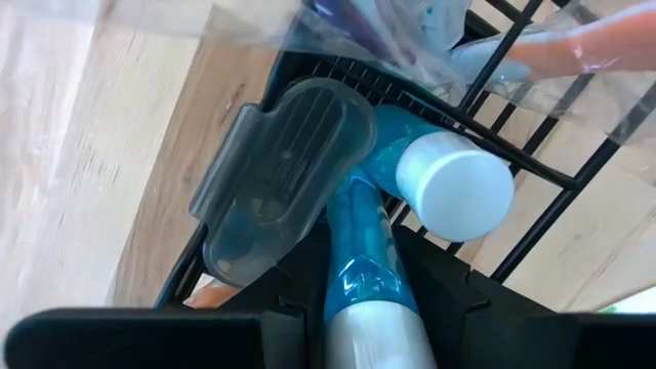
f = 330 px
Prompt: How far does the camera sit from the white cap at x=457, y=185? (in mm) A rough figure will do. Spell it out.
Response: Seventy-three millimetres.

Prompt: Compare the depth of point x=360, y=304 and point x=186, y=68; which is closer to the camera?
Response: Point x=360, y=304.

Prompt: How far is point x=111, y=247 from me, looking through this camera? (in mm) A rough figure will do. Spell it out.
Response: One hundred eighty-five millimetres.

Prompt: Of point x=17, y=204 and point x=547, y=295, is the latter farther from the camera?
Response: Yes.

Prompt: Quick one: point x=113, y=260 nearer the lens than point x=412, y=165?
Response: No.

